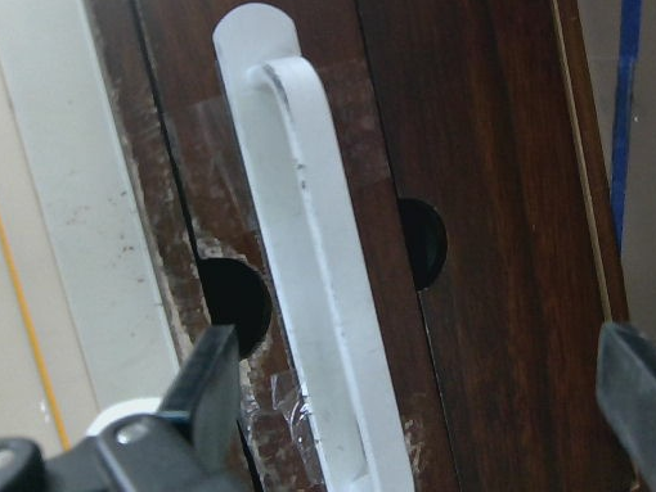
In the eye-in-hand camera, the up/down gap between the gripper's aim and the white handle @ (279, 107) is 55 mm up.
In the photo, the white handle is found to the left of the gripper.
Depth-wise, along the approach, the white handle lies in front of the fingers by 39 mm.
